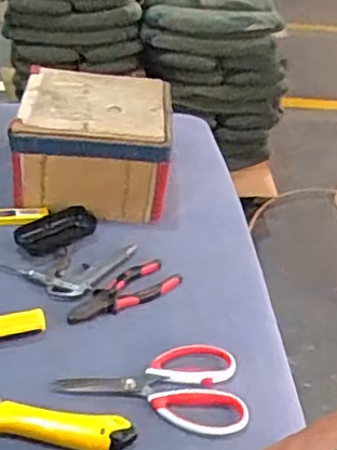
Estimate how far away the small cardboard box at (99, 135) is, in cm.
94.9
